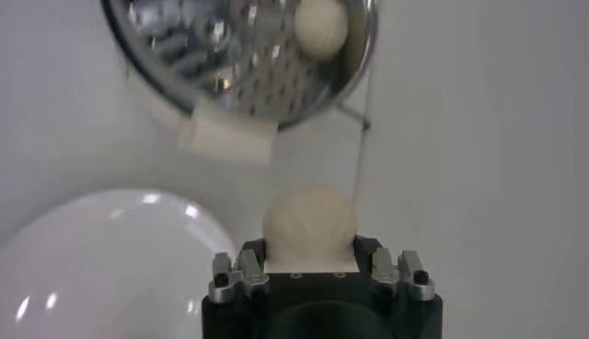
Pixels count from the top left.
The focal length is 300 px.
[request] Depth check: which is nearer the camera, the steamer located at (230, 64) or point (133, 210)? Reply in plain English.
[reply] Of the steamer located at (230, 64) and point (133, 210), the one in front from the camera's view is the steamer located at (230, 64).
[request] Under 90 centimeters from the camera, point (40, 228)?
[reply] yes
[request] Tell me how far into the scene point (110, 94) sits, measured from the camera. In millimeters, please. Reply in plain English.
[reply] From the viewpoint of this photo, point (110, 94) is 418 millimeters away.
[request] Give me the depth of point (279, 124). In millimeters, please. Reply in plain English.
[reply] From the viewpoint of this photo, point (279, 124) is 346 millimeters away.
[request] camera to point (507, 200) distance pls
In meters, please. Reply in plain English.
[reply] Point (507, 200) is at a depth of 0.812 meters.
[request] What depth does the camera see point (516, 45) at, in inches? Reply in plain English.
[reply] The range from the camera to point (516, 45) is 34.1 inches.
